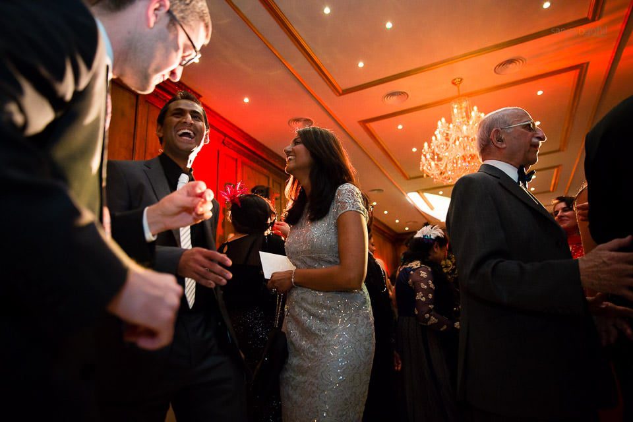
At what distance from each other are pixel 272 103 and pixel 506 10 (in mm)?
3227

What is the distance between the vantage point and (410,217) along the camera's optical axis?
13695mm

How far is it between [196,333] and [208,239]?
38 cm

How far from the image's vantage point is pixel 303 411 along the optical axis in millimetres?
1608

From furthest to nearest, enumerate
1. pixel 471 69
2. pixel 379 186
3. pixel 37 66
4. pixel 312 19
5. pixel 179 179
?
pixel 379 186 → pixel 471 69 → pixel 312 19 → pixel 179 179 → pixel 37 66

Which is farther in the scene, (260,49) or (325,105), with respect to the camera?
(325,105)

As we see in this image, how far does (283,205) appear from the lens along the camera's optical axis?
7949 mm

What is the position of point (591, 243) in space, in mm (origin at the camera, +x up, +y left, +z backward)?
(-151, -1277, -1869)

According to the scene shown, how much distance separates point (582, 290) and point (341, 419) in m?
0.97

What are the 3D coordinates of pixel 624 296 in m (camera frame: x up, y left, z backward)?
(-0.26, -0.93, -1.21)

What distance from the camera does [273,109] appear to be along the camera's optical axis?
620 cm

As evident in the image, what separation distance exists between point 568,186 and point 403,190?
416 centimetres

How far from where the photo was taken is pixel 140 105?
4.87 metres

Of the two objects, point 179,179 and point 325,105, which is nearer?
point 179,179

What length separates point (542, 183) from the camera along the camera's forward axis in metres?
9.98

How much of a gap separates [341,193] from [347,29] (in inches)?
129

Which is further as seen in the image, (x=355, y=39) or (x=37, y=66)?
(x=355, y=39)

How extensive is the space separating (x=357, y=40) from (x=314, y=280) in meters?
3.74

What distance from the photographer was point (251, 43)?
4629mm

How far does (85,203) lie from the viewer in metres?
0.69

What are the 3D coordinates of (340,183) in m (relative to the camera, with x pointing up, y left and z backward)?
(0.14, -0.12, -1.99)

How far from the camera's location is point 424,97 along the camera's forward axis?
605 cm

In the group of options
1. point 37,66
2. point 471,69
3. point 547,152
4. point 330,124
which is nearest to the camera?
point 37,66
